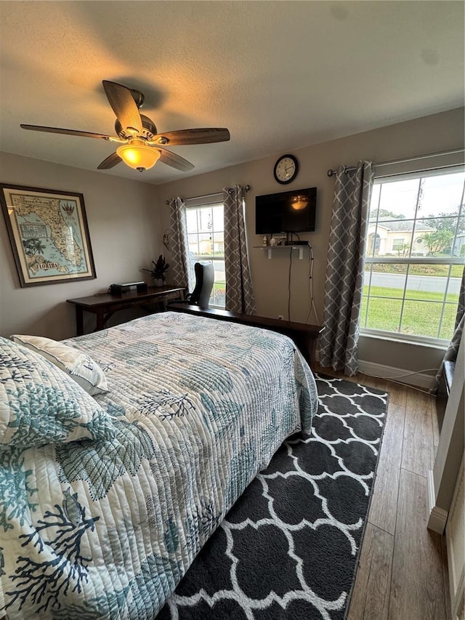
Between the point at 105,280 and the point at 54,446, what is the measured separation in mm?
3278

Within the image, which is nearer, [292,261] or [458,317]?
[458,317]

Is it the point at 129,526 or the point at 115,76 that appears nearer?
the point at 129,526

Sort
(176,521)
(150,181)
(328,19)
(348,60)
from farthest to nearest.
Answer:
(150,181) > (348,60) > (328,19) > (176,521)

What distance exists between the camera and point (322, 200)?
2.69 metres

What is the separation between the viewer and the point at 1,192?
2650 mm

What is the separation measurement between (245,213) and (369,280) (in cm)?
170

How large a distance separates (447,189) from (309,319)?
172cm

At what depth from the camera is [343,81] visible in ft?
5.45

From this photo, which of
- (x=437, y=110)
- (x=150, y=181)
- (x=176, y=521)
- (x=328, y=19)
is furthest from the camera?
(x=150, y=181)

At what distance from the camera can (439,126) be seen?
2.06 m

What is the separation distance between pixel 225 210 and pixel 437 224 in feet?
7.36

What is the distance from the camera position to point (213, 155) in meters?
2.91

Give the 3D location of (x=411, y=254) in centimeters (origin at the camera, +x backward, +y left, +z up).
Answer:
(-238, -172, 54)

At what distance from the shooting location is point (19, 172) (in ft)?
9.03

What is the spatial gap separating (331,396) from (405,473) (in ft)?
2.65

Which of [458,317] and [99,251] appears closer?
[458,317]

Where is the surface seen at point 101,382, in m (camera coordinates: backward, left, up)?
(-1.11, 0.59, -0.33)

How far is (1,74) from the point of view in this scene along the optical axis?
1513 mm

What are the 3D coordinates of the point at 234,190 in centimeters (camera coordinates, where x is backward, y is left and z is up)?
(-316, -2, 153)

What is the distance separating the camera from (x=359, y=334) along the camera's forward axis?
2.67 metres

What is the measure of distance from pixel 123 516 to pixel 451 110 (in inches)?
131

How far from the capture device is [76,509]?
689 millimetres
